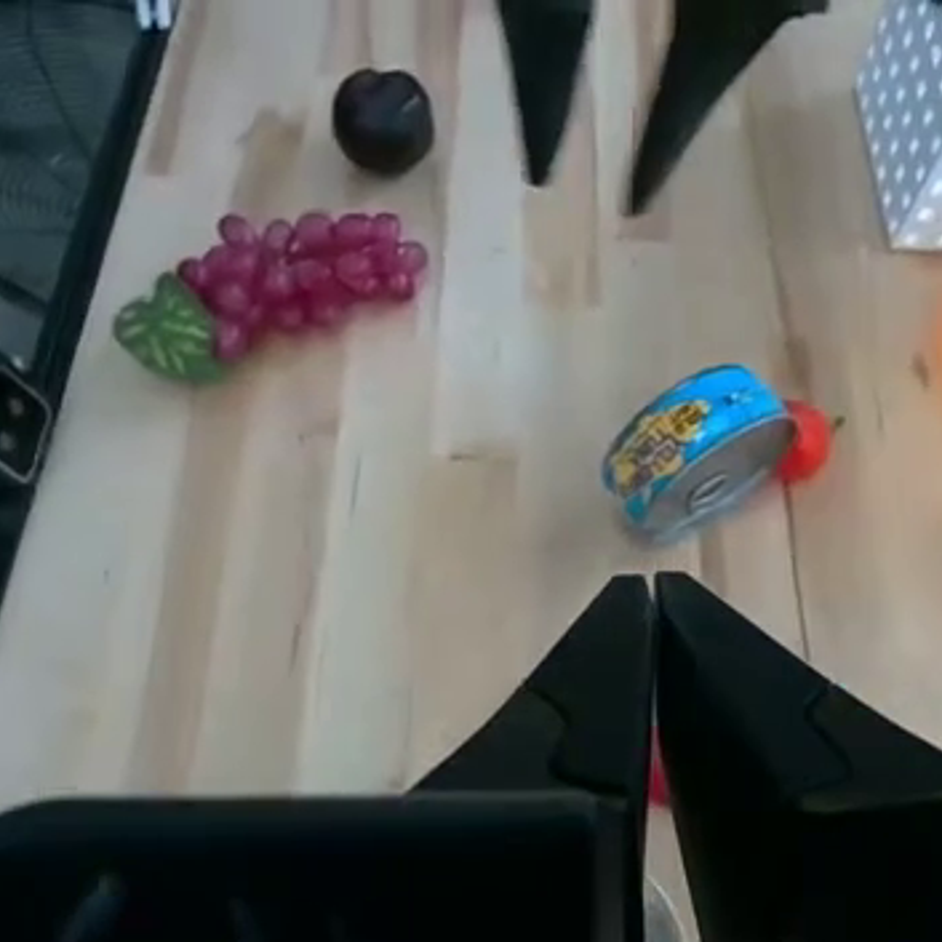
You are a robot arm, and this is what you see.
The blue-and-yellow labelled tin can located at (700,449): how wide?
(A) 3.7 centimetres
(B) 7.9 centimetres
(C) 16.8 centimetres
(B) 7.9 centimetres
